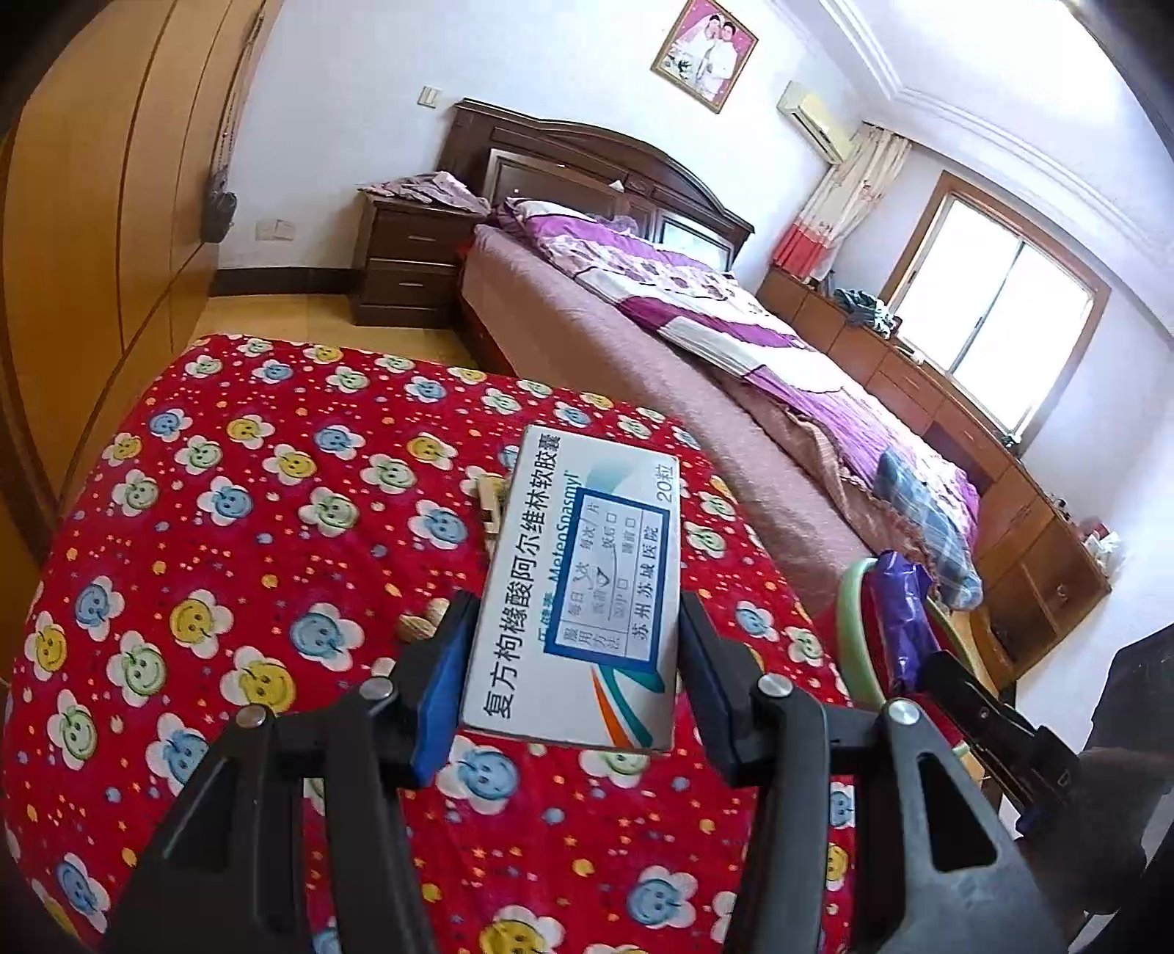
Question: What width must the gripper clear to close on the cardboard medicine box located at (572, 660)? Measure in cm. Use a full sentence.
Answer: The cardboard medicine box located at (572, 660) is roughly 4.8 cm across.

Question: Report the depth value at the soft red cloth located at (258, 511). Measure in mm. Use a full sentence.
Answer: The soft red cloth located at (258, 511) lies at roughly 226 mm from the camera.

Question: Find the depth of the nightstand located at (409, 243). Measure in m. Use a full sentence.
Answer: The camera is separated from the nightstand located at (409, 243) by 1.428 m.

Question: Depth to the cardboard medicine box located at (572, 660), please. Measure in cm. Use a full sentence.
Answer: Looking through the camera, the cardboard medicine box located at (572, 660) is about 9.7 cm away.

